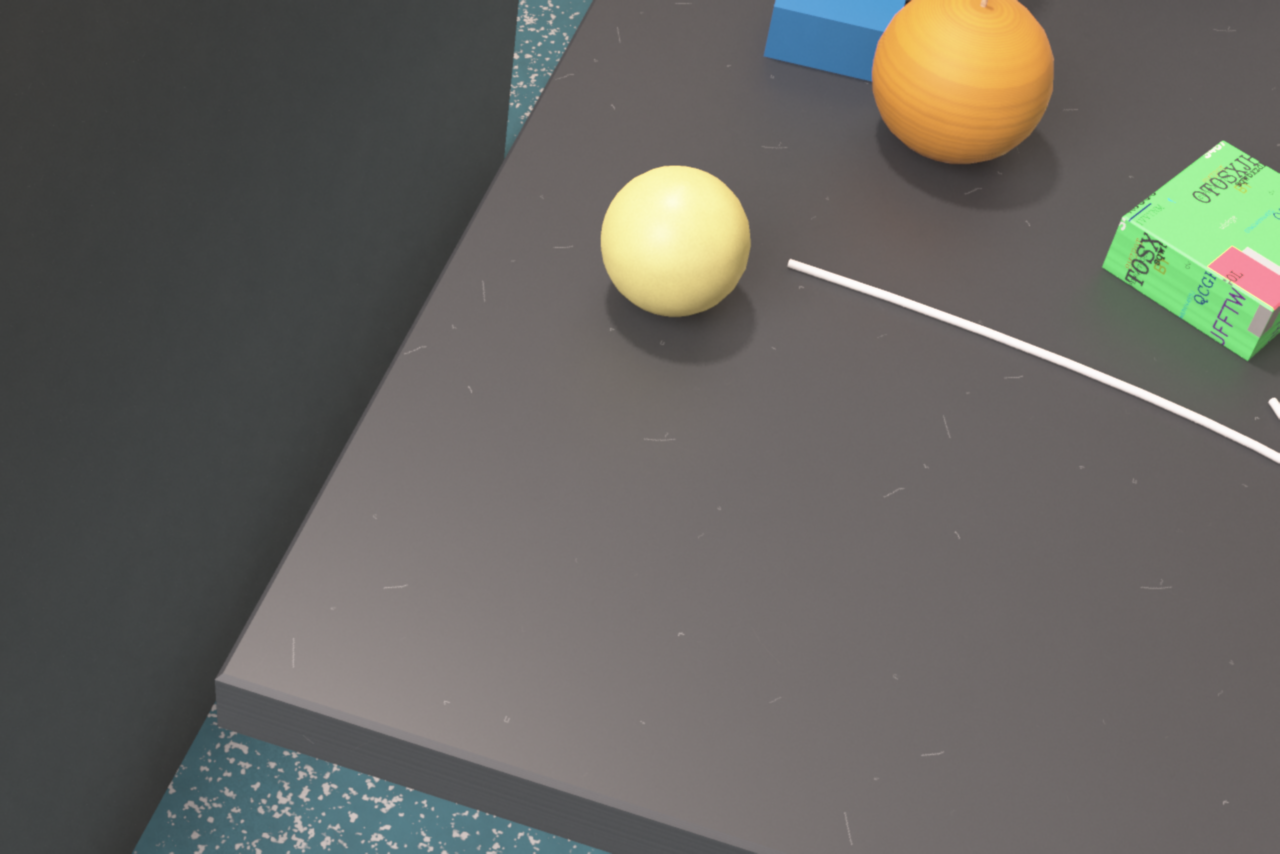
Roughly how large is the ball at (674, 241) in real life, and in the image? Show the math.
Real size: about 5.5 cm
Opposite edges: (623, 294), (728, 188)
Size in the image = sqrt((728 - 623)^2 + (294 - 188)^2) = 149 px
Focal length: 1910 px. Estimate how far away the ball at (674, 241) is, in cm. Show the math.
Distance = focal length * real size / size in the image = 1910 * 5.5 / 149 = 70.5 cm
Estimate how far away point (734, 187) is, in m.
0.80
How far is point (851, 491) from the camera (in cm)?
68.8
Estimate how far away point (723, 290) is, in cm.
71.5
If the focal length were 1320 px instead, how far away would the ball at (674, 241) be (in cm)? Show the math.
Distance = focal length * real size / size in the image = 1320 * 5.5 / 149 = 48.7 cm
